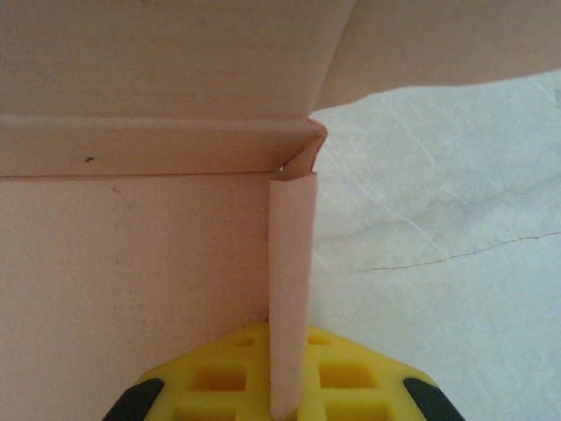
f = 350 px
**Tell me how far it is between the low back wall at 150,144 and the point at 312,290.
(A) 0.02m
(B) 0.04m
(C) 0.01m
(D) 0.06m**
D

**Between the point at 13,331 and the floor at 131,281, how far is it (metres)? No need to be exact.**
0.03m

**The point at 526,289 or the floor at 131,281: which one is nearer the camera?
(A) the point at 526,289
(B) the floor at 131,281**
B

**the depth at the point at 128,149?
(A) 0.07m
(B) 0.14m**
A

